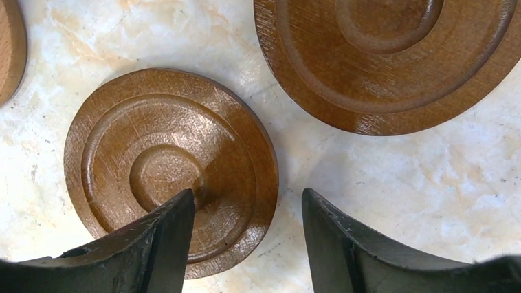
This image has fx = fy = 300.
How far is the dark coaster located at (170, 172) displaced sideways from the gripper fingers?
left by 3.9 cm
how far forward must the claw go to be level with the dark coaster located at (170, 172)
0.9 cm
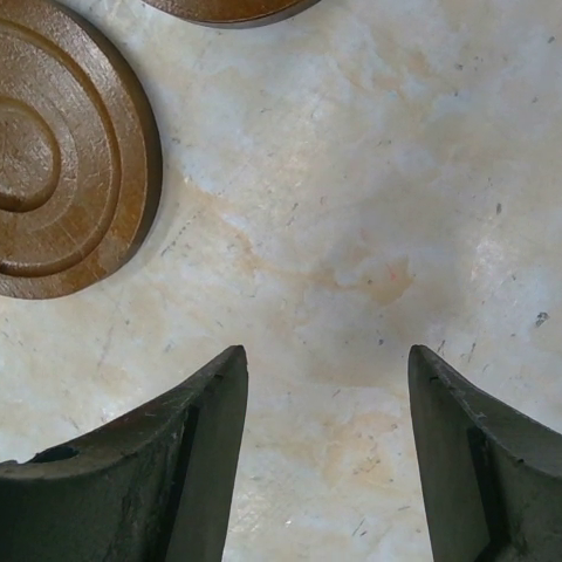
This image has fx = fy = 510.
How far is the dark coaster located at (8, 146) displaced sideways from the gripper fingers?
left by 11.7 cm
how far forward must the claw go to be level with the dark coaster located at (8, 146)
7.6 cm
